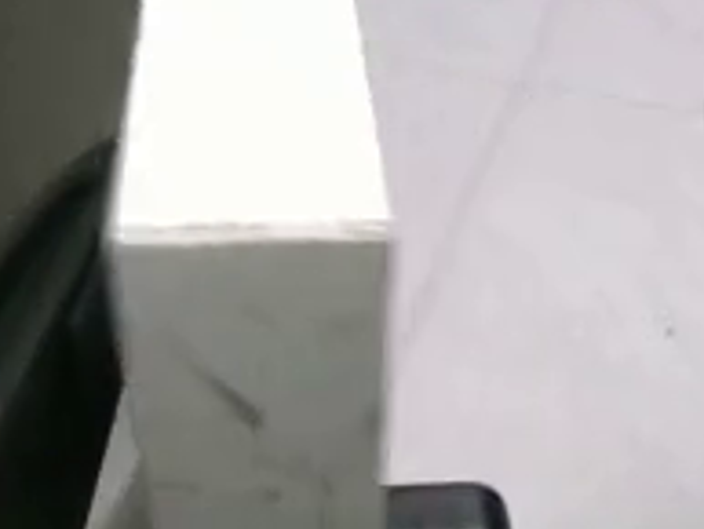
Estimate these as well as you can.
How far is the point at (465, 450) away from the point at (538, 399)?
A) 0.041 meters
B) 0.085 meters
B)
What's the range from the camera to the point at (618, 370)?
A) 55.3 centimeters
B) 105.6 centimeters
B)
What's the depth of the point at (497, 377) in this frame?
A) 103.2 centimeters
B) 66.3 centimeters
A)
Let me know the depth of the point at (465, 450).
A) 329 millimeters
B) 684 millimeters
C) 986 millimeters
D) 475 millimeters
C)
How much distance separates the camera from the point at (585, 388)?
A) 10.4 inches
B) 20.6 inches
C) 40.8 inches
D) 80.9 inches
C)
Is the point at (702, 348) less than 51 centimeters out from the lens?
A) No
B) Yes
A)
